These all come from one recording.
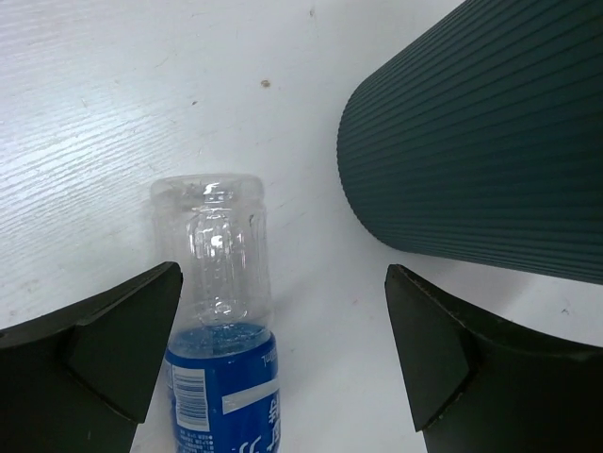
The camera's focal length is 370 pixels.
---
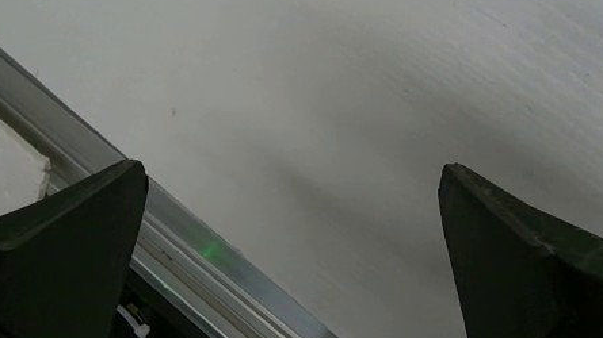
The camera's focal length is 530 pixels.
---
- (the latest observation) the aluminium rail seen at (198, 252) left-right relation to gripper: Left
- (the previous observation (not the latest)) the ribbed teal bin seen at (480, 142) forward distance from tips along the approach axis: 5.6cm
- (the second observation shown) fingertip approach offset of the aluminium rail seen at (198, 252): 6.2cm
